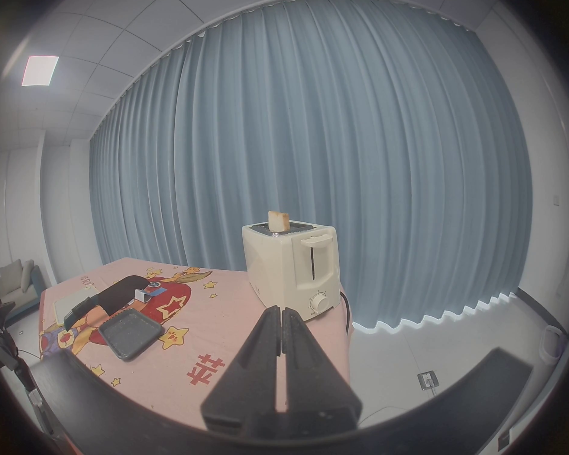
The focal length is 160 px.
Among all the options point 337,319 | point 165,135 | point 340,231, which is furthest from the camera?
point 165,135

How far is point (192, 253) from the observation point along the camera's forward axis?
1.14 metres

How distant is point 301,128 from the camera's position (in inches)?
32.42

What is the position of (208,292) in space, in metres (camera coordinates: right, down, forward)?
(-0.198, 0.169, 0.369)

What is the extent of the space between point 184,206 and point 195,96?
0.87 metres

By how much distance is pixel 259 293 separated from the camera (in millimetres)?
311

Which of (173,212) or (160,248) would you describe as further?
(160,248)

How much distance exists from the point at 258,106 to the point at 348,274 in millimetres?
1237

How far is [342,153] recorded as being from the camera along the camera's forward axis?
31.76 inches

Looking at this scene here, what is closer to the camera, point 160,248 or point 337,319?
point 337,319

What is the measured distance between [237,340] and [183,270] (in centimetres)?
43.0

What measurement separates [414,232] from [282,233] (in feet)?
3.06

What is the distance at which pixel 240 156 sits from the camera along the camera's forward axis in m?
0.92

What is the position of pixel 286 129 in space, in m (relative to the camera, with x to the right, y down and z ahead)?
(0.016, -0.604, 0.868)

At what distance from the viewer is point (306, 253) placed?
0.766ft

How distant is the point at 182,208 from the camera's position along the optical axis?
107.0 cm

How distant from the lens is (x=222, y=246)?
112.7 centimetres
